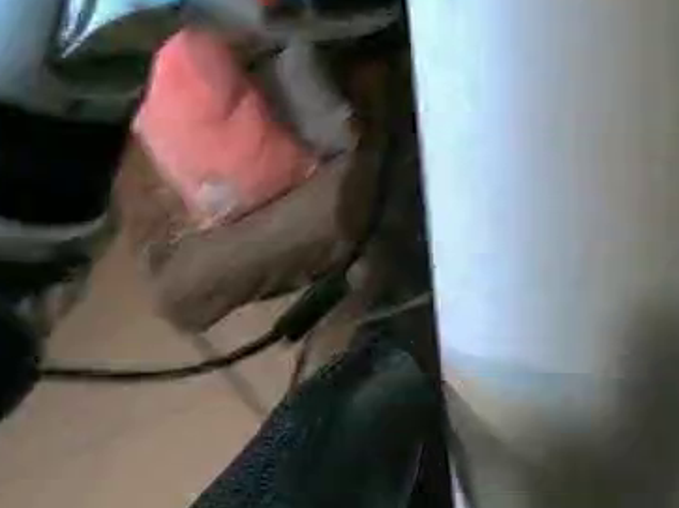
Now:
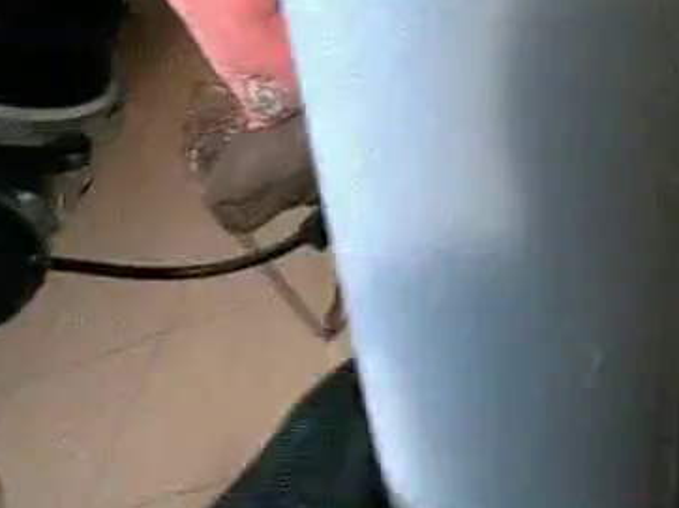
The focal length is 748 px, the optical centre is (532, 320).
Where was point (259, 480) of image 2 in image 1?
on the gripper
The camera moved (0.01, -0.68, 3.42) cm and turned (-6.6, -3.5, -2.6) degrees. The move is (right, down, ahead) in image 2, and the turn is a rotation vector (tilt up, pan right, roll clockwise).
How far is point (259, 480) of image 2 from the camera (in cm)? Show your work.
Same point in image 1: it moves with the camera, so can't triangulate
Depth ≈ 7.5 cm
